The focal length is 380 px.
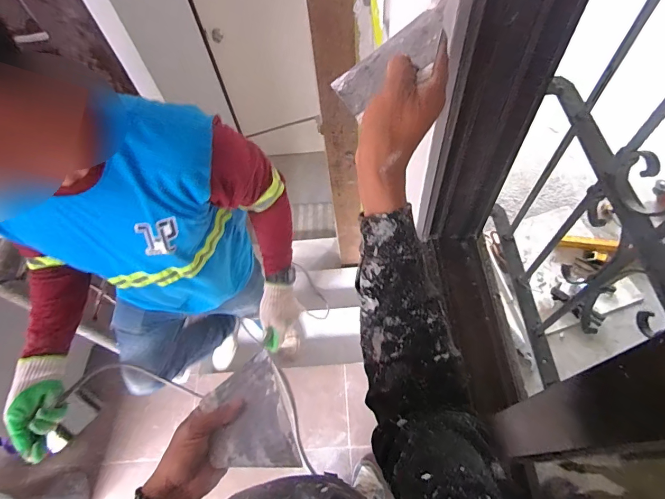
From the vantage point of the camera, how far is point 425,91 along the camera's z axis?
324 mm

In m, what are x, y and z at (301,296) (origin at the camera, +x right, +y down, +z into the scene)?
(-0.189, 0.290, 2.352)

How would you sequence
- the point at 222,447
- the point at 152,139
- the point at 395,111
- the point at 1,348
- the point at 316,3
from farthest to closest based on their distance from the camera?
the point at 1,348, the point at 316,3, the point at 152,139, the point at 222,447, the point at 395,111

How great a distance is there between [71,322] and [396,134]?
0.845m

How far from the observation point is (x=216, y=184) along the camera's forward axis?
643mm

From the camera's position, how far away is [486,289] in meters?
0.658

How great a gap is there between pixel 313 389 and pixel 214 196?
3.977 ft

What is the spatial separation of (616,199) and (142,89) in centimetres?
143.6

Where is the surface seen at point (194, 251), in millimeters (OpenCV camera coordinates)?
(-273, 5, 758)

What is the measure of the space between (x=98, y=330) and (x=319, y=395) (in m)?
0.880

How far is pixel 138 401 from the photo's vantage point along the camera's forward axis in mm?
1603

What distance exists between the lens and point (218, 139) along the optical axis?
61.6 cm

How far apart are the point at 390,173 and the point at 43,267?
81.2 centimetres

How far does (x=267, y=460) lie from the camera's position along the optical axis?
459 millimetres

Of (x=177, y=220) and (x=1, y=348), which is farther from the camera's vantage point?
(x=1, y=348)

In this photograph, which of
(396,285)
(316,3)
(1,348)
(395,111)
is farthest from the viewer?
(1,348)

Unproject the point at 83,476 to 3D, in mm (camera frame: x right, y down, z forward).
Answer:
(-1021, 930, 1572)

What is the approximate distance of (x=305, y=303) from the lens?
2.322 meters

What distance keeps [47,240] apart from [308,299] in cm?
168.2

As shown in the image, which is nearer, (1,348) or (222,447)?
(222,447)

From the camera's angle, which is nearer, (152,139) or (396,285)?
(396,285)

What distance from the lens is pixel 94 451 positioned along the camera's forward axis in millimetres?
1592

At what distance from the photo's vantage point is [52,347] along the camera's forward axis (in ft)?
2.663
